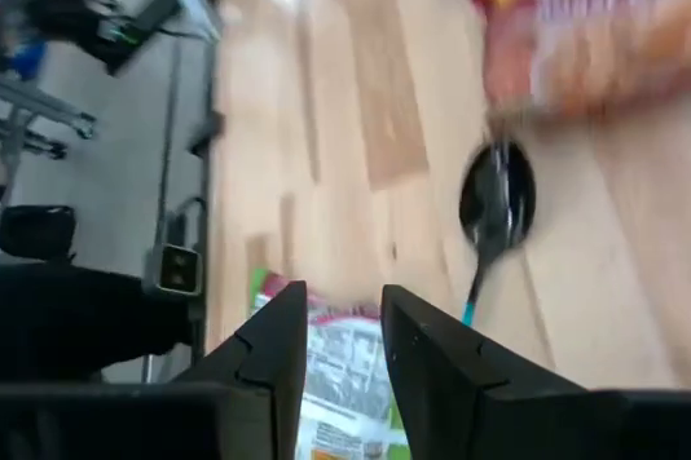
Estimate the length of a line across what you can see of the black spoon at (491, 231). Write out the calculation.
Actual span ≈ 3.4 cm
Edges: (463, 231), (528, 231)
Apparent span = 528 - 463 = 65 px
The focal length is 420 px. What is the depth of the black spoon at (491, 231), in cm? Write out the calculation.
Distance from the camera = focal length × actual span / apparent span = 420 × 3.4 / 65 = 22.0 cm
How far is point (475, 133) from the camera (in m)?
0.264
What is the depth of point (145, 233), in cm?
222.7
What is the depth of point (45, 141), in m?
3.141
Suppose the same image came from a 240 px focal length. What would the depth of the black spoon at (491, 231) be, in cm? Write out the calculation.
Distance from the camera = focal length × actual span / apparent span = 240 × 3.4 / 65 = 12.6 cm
